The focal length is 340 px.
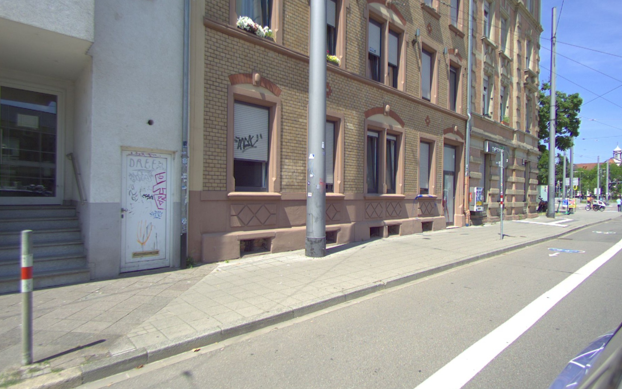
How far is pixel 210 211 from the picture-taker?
267 inches

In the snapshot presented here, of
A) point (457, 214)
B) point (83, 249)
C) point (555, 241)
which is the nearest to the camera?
point (83, 249)

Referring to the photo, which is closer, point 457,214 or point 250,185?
point 250,185

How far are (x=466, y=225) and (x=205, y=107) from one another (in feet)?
39.2

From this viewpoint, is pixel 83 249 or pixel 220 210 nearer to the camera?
pixel 83 249

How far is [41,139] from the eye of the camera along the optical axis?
6.47 metres

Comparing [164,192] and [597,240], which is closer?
[164,192]

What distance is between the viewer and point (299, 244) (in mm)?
8267

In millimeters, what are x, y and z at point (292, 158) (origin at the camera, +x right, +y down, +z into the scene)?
(-440, -841, 8208)

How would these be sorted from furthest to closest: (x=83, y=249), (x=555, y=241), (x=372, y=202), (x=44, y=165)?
(x=555, y=241) → (x=372, y=202) → (x=44, y=165) → (x=83, y=249)

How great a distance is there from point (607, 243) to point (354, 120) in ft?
30.9

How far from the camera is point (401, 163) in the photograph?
11427 mm

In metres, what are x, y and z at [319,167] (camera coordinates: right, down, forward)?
(0.20, -0.56, 7.49)

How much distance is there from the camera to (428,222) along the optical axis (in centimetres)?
1301

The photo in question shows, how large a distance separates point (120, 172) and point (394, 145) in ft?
27.7

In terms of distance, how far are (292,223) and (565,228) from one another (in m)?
13.7

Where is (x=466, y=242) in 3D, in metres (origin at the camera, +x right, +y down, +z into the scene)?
(4.56, 1.35, 10.10)

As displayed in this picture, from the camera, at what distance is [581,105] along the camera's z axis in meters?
28.0

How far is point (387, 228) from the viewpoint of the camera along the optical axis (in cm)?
1071

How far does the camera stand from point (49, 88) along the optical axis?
651cm

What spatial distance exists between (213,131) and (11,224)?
3.59 meters

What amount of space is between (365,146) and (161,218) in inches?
237

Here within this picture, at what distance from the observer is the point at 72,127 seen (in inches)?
262
